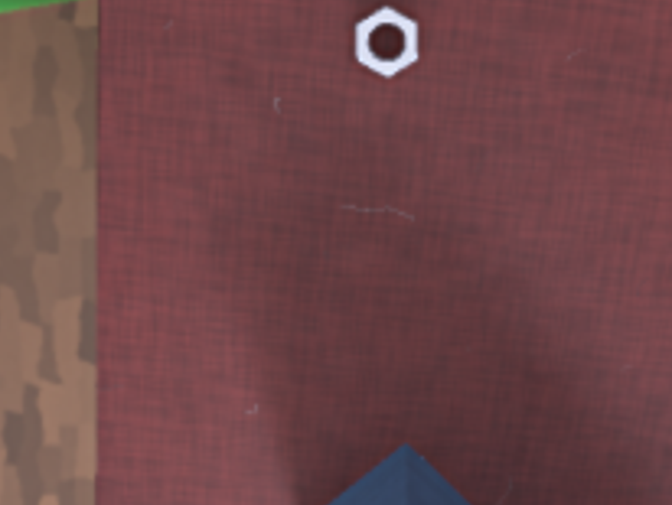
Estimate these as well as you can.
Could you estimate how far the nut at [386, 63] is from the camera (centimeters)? 31.7 cm
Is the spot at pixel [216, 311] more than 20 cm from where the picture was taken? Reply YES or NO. YES
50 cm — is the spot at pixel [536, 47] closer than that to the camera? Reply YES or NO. YES
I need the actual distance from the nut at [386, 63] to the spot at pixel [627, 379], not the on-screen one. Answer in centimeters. 14.8 cm
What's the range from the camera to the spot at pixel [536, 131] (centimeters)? 33.0 cm
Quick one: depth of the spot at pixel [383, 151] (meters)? 0.336 m
